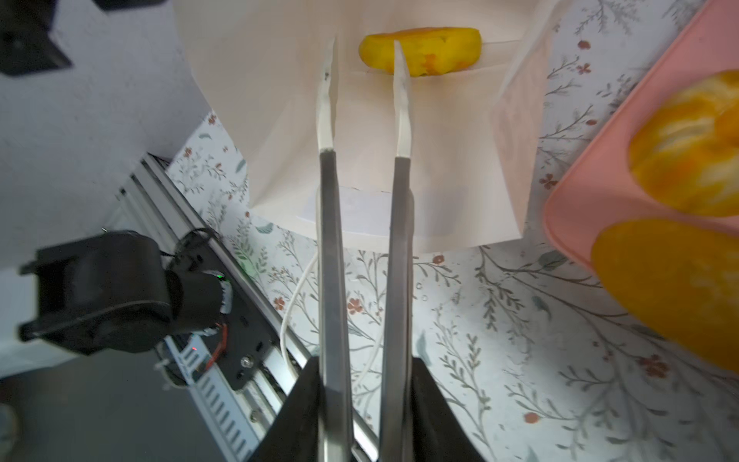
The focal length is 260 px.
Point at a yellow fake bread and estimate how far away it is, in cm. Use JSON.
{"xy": [432, 52], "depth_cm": 20.6}
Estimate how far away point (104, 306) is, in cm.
18.8
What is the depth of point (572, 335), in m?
0.204
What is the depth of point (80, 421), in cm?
35.1
